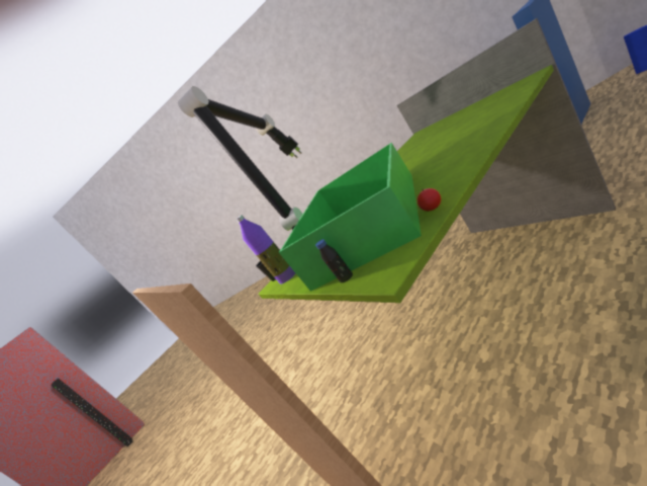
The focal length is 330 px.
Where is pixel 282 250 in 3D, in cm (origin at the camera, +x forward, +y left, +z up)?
(104.2, 12.8, -2.4)

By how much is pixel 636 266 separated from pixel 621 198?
568 mm

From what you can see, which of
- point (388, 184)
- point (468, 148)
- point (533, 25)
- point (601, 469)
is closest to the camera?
point (388, 184)

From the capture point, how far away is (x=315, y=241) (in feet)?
3.294

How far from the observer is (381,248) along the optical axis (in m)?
0.974

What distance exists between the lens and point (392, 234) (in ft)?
3.104

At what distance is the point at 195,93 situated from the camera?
3.939ft

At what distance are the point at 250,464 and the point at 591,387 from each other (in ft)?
5.602

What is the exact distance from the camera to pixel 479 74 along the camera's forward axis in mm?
1720

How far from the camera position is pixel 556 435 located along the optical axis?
3.621 feet

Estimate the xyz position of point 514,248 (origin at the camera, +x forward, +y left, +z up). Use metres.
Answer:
(1.994, -1.144, -0.033)

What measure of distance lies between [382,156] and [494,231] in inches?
49.77

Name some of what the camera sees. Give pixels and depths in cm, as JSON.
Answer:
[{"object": "bottle", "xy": [334, 261], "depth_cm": 96.7}]

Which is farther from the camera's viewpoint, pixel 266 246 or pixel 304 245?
pixel 266 246

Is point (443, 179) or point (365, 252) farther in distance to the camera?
point (443, 179)

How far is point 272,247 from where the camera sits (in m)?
1.293

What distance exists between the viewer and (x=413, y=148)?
1.835 m

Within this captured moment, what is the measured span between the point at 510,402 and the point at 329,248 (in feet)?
3.207
